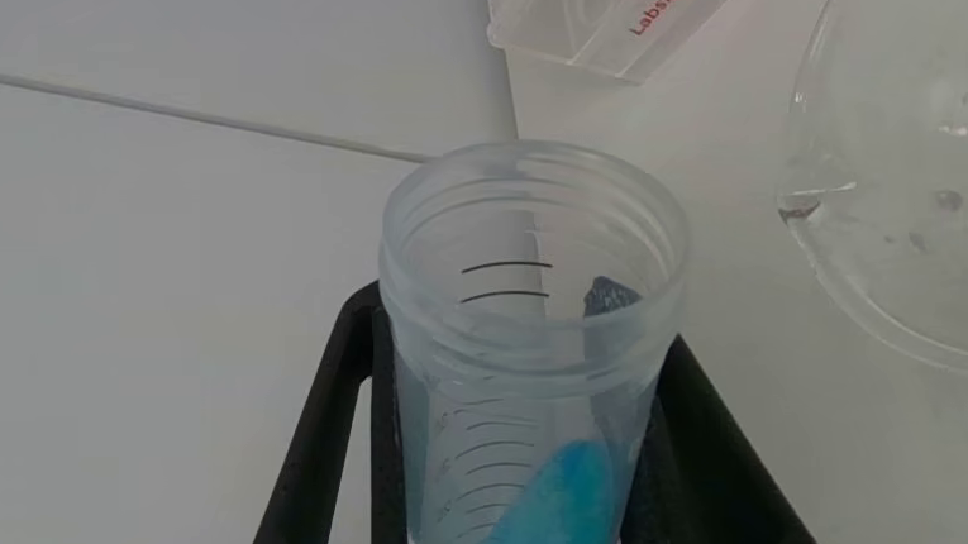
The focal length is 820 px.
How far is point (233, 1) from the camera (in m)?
0.401
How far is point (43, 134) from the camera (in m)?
0.333
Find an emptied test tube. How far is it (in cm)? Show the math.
Position in the image: (529, 486)
Opposite edges: (400, 422), (645, 422)
Size in pixels = 645 - 400 = 245 px
Real size ≈ 3.0 cm
Distance = focal length * real size / size in pixels = 820 * 3.0 / 245 = 10.0 cm
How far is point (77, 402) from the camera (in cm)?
30.4
